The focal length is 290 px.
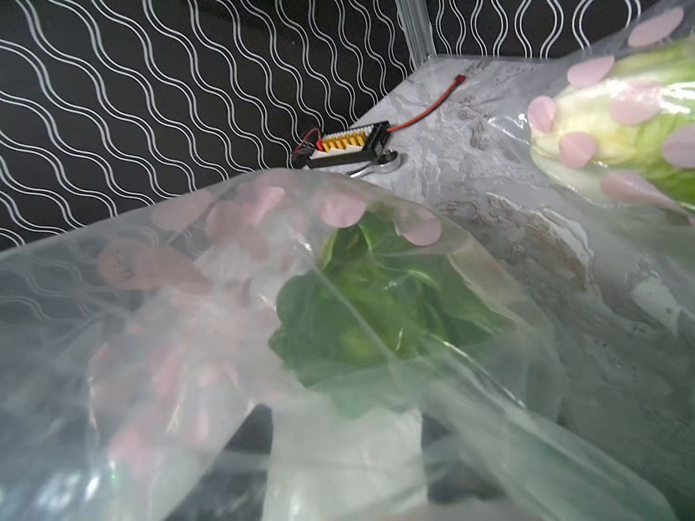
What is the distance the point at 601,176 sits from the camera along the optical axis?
210 mm

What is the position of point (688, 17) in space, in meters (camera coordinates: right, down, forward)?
(0.211, -0.140, 0.178)

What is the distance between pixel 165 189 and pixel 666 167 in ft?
1.986

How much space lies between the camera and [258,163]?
554 mm

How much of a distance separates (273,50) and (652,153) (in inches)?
19.88

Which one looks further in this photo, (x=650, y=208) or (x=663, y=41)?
(x=650, y=208)

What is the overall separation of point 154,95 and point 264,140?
6.80 inches

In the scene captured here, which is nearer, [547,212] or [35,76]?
[547,212]

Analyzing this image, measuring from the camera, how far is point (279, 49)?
1.578 feet

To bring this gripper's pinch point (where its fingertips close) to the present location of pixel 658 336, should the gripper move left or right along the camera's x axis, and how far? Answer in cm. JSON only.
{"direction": "right", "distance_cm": 19.1}

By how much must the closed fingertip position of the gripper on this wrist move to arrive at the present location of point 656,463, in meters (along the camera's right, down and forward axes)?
(0.161, 0.050, 0.058)

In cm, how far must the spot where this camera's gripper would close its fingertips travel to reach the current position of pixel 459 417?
11.4

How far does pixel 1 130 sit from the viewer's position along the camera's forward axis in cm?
37.9

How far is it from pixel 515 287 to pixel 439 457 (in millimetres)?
191

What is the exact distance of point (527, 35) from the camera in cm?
41.2

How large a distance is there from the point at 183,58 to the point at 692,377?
2.019 feet

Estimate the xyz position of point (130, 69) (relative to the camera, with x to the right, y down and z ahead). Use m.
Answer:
(-0.307, -0.253, 0.409)

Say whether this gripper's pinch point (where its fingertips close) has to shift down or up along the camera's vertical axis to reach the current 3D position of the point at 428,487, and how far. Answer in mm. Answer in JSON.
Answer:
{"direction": "down", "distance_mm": 69}

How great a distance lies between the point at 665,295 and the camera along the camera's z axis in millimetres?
190

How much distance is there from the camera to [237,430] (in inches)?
7.49

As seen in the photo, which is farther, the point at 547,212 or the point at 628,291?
the point at 547,212

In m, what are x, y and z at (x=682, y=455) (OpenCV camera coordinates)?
(0.172, 0.093, 0.152)

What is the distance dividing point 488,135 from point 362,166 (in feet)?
0.553

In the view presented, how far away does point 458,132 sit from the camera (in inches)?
14.92

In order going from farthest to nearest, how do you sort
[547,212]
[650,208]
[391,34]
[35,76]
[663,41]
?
[391,34] > [35,76] > [547,212] > [650,208] > [663,41]

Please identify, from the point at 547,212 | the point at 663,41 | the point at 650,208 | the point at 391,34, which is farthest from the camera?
the point at 391,34

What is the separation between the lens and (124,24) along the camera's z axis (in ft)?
1.261
